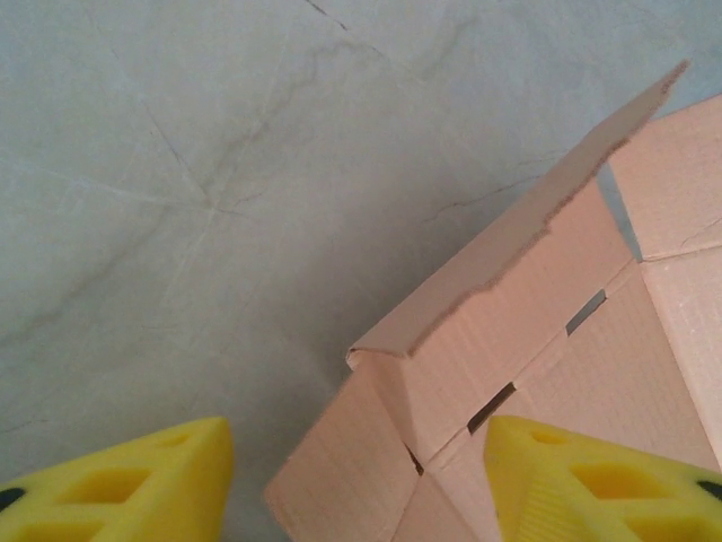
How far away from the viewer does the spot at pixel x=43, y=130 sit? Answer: 94 mm.
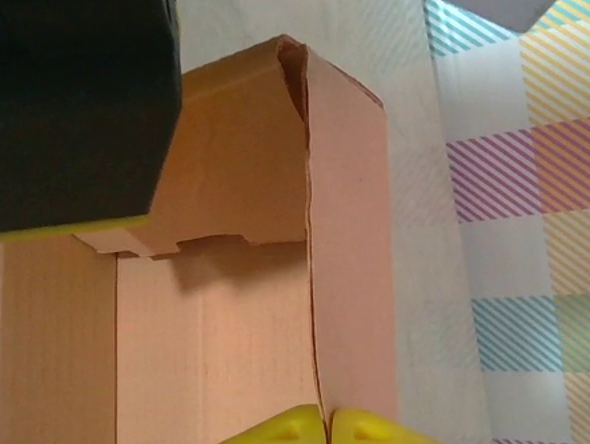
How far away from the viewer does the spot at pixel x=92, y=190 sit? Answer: 87 mm.
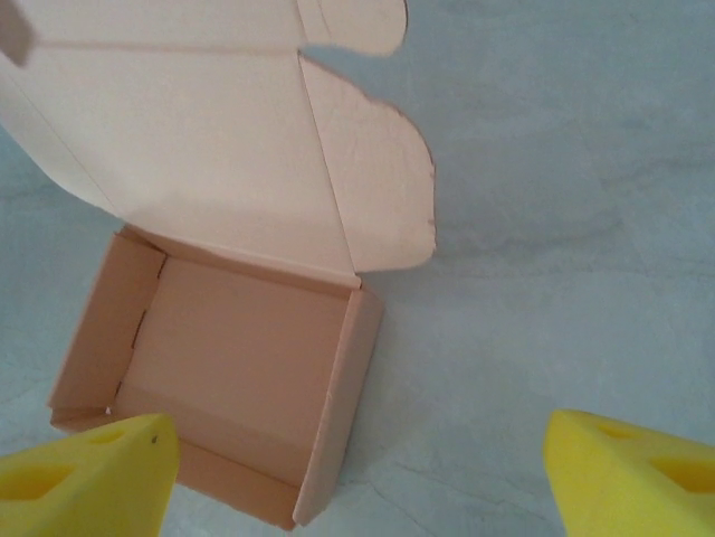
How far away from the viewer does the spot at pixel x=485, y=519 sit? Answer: 194 mm.
